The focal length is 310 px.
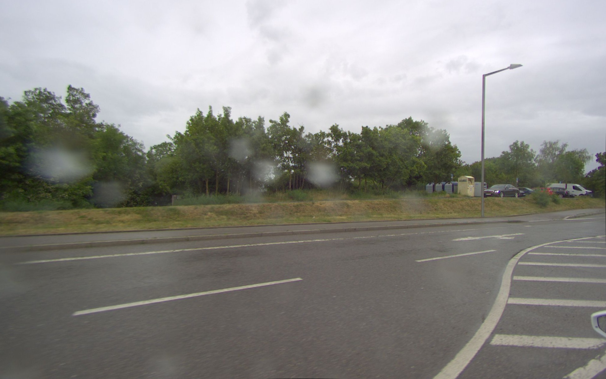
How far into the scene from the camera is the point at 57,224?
9.34 m

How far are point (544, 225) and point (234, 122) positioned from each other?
1899 centimetres

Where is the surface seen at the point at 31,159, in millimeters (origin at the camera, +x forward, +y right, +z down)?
(14577, -12845, -1441)

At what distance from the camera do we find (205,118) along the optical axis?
19356mm

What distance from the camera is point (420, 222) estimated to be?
1357cm

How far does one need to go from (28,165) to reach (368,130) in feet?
72.0

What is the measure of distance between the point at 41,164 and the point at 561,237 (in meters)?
21.7

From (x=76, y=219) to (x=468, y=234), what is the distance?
12695mm

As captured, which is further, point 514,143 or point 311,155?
point 514,143

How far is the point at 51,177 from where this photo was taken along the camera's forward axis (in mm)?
15307

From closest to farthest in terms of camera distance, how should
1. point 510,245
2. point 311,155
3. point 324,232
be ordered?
point 510,245 → point 324,232 → point 311,155

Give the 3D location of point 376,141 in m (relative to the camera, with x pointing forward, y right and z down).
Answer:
(27.04, 6.19, -4.18)

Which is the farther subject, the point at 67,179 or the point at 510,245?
the point at 67,179

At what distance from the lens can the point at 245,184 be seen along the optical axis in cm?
2385

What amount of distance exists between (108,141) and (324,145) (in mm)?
18620

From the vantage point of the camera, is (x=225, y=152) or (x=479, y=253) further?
(x=225, y=152)

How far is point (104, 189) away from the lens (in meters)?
27.2

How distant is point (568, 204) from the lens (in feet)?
96.5

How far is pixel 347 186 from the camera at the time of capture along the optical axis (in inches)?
1080

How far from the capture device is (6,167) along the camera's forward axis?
573 inches

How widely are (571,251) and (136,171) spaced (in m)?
30.3

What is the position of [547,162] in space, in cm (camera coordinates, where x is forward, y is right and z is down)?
(6440, 5009, -590)

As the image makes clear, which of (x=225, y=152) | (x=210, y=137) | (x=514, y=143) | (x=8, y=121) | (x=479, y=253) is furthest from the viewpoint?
(x=514, y=143)
